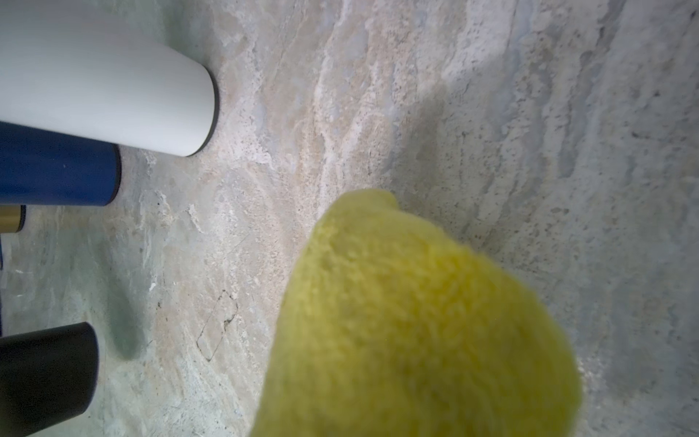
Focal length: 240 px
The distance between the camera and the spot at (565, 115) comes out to 9.7 cm.
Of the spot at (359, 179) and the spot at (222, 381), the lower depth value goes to the spot at (359, 179).
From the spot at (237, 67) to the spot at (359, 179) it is 11.9 cm.
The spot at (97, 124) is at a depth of 13.3 cm.
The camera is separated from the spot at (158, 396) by 21.1 cm.
